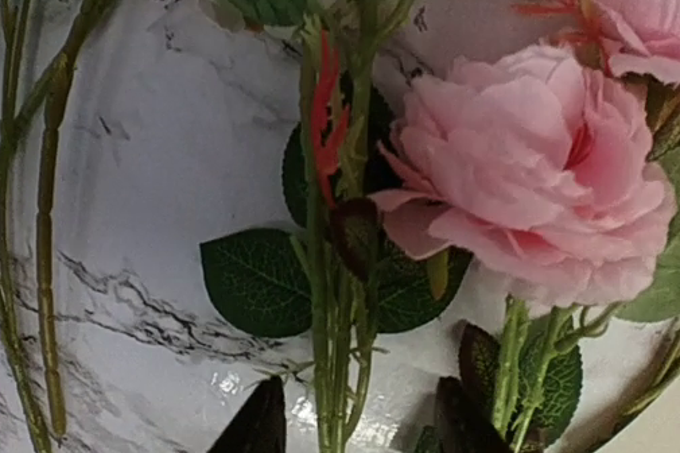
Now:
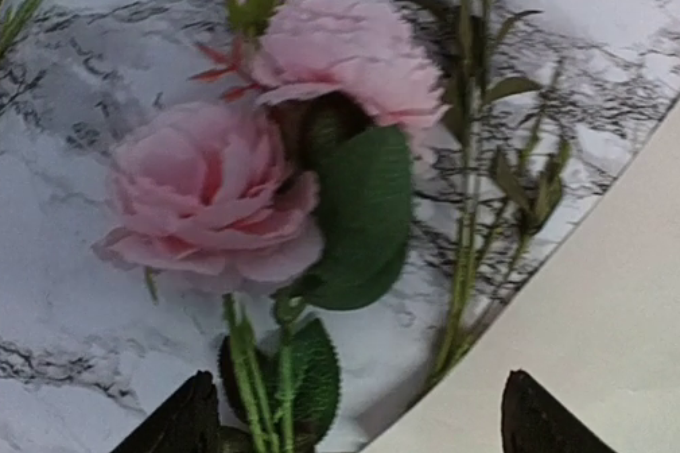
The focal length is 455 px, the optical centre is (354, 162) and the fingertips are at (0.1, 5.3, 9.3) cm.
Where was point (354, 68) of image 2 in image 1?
out of view
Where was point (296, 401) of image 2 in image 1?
[538, 407]
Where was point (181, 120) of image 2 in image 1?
[544, 71]
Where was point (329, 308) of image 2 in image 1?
[624, 318]
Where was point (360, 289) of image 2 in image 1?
[667, 304]
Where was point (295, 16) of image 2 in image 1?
out of view
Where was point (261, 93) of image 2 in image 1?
[616, 55]
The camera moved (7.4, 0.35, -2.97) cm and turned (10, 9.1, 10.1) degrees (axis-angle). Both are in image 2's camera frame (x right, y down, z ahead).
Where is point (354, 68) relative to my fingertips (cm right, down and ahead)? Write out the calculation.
Match in image 1: out of view, so can't triangulate
Depth ~ 12.6 cm
Right of the camera = (x - centre x) * depth / focal length = (354 - 354) * 12.6 / 455 = 0.0 cm
Down from the camera = (y - centre y) * depth / focal length = (68 - 162) * 12.6 / 455 = -2.6 cm
Offset = (right, down, depth) - fingertips = (0.0, -2.6, 12.6) - (0.1, 5.3, 9.3) = (-0.1, -7.9, 3.3) cm
Between the fingers? no
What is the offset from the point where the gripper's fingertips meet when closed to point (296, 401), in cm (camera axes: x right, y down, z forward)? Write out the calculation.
Match in image 1: (538, 407)
Lens distortion: too large to triangulate
Depth ~ 14.7 cm
Right of the camera ~ -2.1 cm
Down from the camera ~ 8.5 cm
Offset = (right, down, depth) - fingertips = (-2.1, 8.5, 14.7) - (0.1, 5.3, 9.3) = (-2.2, 3.2, 5.4) cm
Between the fingers? no
